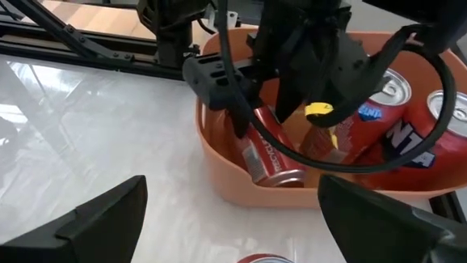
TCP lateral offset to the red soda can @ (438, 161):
Right: 19.6 centimetres
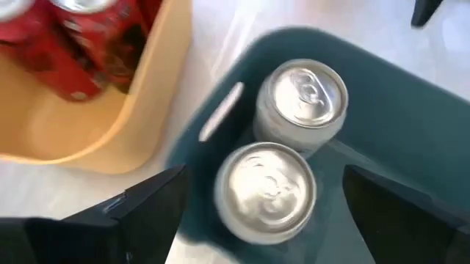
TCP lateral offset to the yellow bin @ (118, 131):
Left: 8.7 centimetres
